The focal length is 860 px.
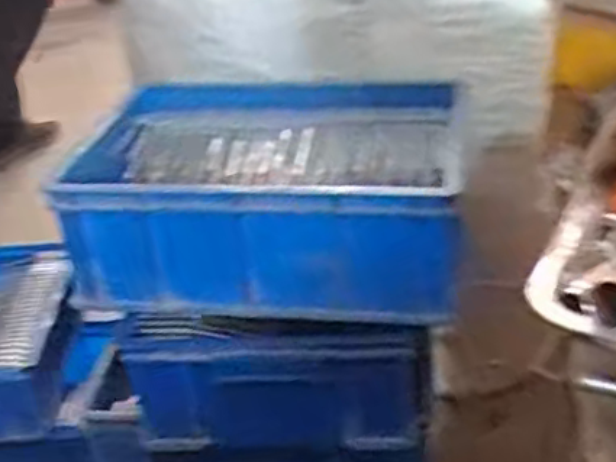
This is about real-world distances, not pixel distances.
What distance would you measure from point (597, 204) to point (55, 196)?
0.492m

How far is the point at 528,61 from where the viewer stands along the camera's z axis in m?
1.118

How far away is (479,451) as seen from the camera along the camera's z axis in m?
1.139

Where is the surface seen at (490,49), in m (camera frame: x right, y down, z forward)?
(0.229, -0.227, 1.085)

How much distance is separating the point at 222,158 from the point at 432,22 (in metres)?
0.313

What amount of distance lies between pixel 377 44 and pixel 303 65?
0.113 m

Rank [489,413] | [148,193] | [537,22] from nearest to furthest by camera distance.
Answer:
1. [148,193]
2. [537,22]
3. [489,413]

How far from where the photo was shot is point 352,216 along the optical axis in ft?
2.519

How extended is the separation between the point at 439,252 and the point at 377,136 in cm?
22.3

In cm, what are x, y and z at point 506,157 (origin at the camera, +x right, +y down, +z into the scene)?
(25.0, -9.3, 109.5)

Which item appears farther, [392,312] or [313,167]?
[313,167]

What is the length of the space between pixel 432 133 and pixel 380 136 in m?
0.059

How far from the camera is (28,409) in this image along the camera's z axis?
113.1cm

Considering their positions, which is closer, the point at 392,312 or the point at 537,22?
the point at 392,312

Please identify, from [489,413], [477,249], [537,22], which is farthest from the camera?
[489,413]

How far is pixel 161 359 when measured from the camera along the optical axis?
849mm

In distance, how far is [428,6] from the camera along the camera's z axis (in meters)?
1.052

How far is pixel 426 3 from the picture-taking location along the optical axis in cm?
104.9

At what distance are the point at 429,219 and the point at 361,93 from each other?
0.284 metres

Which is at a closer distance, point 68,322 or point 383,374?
point 383,374

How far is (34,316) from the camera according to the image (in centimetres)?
129.9

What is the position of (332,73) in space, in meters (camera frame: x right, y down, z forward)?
(0.033, -0.213, 1.158)

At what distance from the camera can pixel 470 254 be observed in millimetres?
1210
